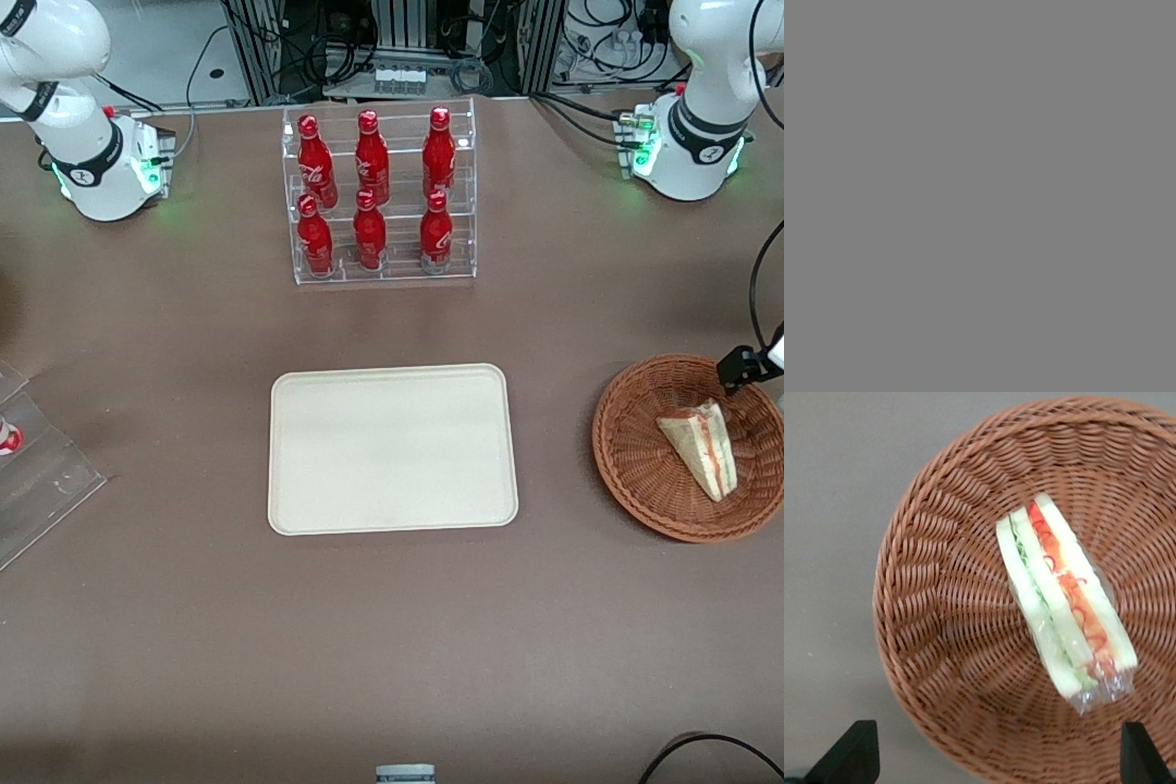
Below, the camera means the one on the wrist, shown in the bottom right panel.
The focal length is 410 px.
* **the sandwich at column 1064, row 603-to-spot at column 910, row 680 depth gap (m):** 0.077
* **the spot at column 1160, row 647 depth estimate (m):** 0.318
* **larger camera distance the spot at column 1064, row 701 or the spot at column 856, row 739:** spot at column 1064, row 701
* **lens-to-spot at column 988, row 392 distance (m):** 0.331
* **the spot at column 960, row 495 distance from viewpoint (m):** 0.311
* **depth reading for the spot at column 808, row 728 (m):** 0.383
